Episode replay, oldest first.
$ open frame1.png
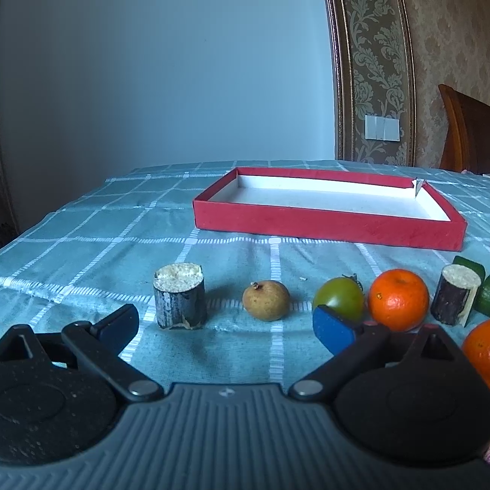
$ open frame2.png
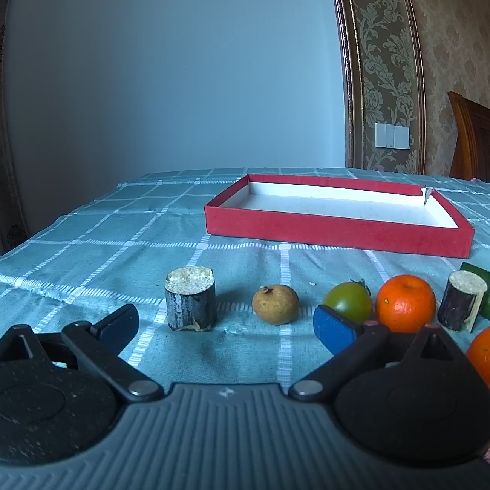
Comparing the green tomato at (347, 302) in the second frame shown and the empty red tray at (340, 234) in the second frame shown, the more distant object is the empty red tray.
